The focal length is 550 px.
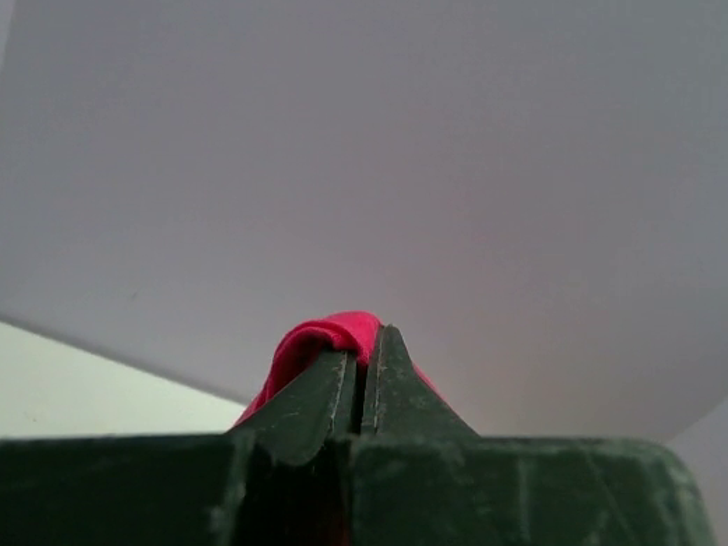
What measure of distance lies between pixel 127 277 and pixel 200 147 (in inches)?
8.95

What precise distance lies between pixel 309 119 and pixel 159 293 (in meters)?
0.335

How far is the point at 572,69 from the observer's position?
1.998 ft

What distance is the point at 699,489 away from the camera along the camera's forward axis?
933 mm

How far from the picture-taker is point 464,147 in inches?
26.25

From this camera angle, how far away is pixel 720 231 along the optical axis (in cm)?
74.3

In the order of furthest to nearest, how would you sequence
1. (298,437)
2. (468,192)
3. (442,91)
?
(468,192)
(442,91)
(298,437)

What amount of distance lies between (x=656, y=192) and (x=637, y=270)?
131 mm

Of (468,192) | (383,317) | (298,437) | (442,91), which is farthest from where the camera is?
(383,317)

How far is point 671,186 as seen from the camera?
701mm

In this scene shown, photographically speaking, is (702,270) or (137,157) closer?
(137,157)

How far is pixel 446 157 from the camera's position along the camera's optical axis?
0.674 meters

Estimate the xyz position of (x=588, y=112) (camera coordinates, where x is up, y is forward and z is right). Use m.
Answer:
(0.193, 0.640, 0.270)

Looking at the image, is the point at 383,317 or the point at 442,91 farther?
the point at 383,317

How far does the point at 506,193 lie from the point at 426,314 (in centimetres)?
22.3

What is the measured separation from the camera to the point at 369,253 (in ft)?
2.474

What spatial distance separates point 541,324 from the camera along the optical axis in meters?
0.842

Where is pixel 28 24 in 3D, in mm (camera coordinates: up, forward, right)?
(256, 573, -345)

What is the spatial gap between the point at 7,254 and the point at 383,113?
52.6 cm

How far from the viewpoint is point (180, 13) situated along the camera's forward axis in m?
0.571

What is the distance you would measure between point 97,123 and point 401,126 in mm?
351

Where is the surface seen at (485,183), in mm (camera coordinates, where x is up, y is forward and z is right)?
(115, 696, 156)

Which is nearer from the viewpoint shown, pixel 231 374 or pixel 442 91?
pixel 442 91
